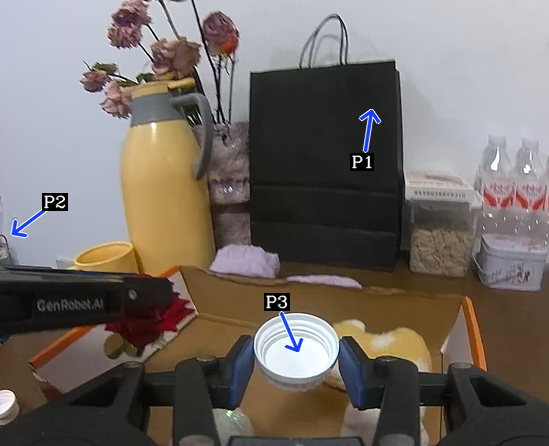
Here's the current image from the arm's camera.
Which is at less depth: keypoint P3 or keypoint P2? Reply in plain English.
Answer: Keypoint P3 is nearer the lens.
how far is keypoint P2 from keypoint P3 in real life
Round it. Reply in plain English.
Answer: Approximately 178 cm.
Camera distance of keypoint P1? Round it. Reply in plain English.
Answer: The depth is 47 cm.
